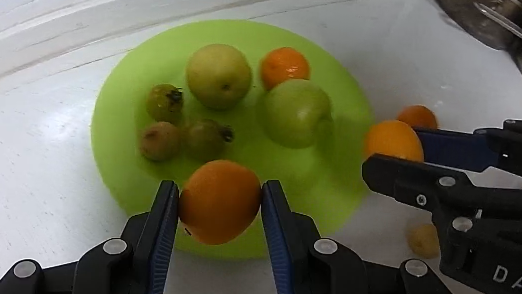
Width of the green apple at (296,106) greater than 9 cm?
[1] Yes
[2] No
[2]

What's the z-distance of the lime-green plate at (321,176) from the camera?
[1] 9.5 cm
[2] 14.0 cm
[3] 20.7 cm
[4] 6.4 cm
[3]

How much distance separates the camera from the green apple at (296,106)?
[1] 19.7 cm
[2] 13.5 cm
[1]

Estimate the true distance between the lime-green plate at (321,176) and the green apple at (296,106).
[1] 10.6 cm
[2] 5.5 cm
[2]

